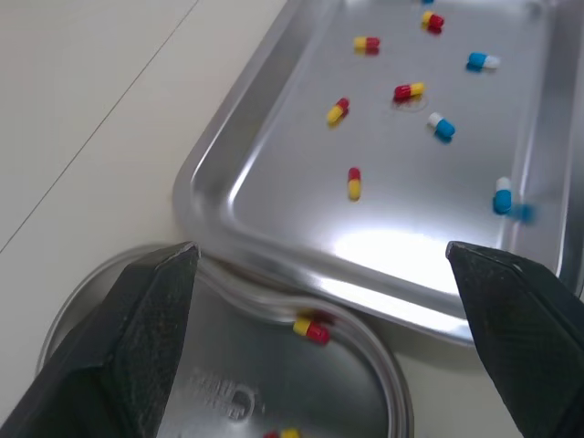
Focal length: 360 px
nearer item, the surface at column 268, row 398 vs the surface at column 374, row 90:
the surface at column 268, row 398
